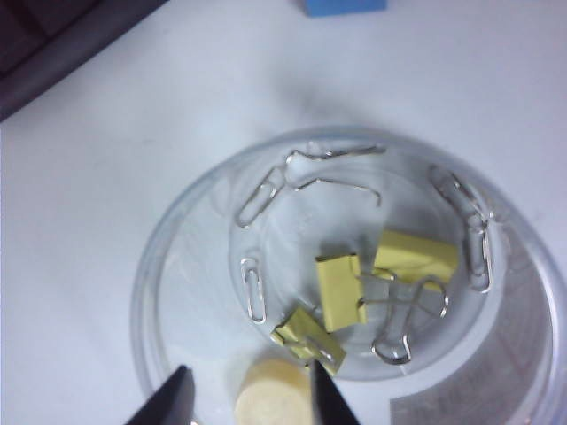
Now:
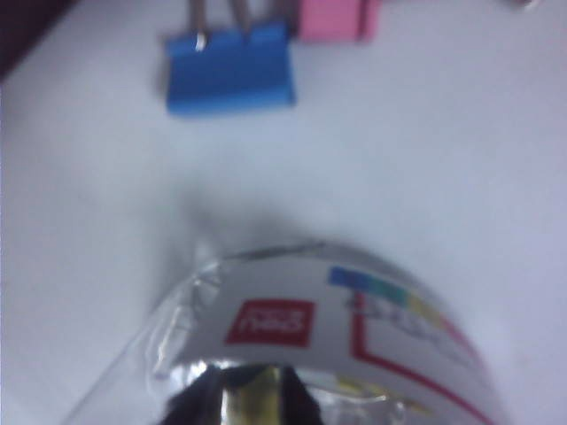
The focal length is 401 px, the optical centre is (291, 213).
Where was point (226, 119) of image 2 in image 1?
[337, 18]
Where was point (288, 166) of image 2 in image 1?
[376, 54]
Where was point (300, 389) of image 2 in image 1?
on the gripper
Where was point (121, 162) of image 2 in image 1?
[258, 50]
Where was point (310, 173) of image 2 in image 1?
[391, 60]
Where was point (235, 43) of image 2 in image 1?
out of view
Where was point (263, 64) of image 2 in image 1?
out of view
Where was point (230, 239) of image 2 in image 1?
[326, 111]
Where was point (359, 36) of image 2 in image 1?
out of view
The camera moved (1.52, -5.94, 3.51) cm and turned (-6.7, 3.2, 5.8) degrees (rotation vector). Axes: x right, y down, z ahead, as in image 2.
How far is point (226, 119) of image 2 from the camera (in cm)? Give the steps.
Match in image 1: (337, 18)
Lens distortion: small
With the camera's turn undone = (337, 18) rotated by (6.7, -3.2, -5.8) degrees = (293, -46)
Disparity in y = -46 - 119 = -165 px
Pixels from centre = -46 - 213 = -259 px
Depth = (focal length × move down - pixels from centre × move ahead) / disparity = (401 × (-5.94) - (-259) × 3.51) / (-165) = (-2381.94 - (-909.09)) / (-165) = -1472.85 / (-165) = 8.9 cm
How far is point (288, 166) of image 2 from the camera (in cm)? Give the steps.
Match in image 1: (376, 54)
Lens distortion: small
With the camera's turn undone = (376, 54) rotated by (6.7, -3.2, -5.8) degrees = (337, -8)
Disparity in y = -8 - 166 = -174 px
Pixels from centre = -8 - 213 = -221 px
Depth = (focal length × move down - pixels from centre × move ahead) / disparity = (401 × (-5.94) - (-221) × 3.51) / (-174) = (-2381.94 - (-775.71)) / (-174) = -1606.23 / (-174) = 9.2 cm
